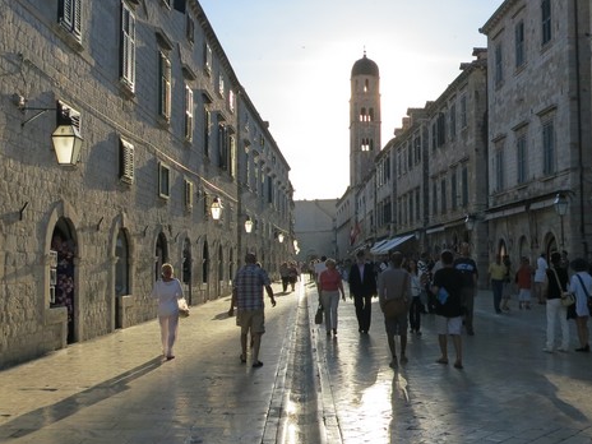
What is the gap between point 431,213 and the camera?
40.8 metres

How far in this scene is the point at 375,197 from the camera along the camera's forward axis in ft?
212

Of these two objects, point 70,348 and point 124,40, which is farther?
point 124,40

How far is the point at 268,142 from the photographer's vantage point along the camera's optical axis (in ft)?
156

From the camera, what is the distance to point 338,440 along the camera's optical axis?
5888 millimetres

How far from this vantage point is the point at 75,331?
44.3 ft

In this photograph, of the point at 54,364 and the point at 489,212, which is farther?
the point at 489,212

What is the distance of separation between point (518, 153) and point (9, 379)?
21.8 m

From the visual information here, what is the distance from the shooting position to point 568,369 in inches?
368

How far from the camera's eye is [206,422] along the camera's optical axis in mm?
6722

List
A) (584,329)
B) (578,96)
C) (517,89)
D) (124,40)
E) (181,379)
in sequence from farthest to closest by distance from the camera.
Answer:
(517,89), (578,96), (124,40), (584,329), (181,379)

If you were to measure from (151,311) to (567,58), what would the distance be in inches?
607

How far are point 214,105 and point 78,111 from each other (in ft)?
48.3

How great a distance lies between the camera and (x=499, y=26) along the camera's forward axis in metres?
29.1

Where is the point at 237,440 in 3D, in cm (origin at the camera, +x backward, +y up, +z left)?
(-599, -187, 49)

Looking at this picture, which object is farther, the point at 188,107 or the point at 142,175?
the point at 188,107

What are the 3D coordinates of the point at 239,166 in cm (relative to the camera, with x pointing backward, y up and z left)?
(-3433, 269, 270)

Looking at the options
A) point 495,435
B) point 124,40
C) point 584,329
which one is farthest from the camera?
point 124,40

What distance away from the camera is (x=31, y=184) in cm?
1146

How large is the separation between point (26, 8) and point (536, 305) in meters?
17.5

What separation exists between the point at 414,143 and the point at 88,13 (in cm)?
3392

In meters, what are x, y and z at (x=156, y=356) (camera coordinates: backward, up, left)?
(-11.60, -2.20, 2.26)

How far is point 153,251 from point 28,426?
40.4 feet
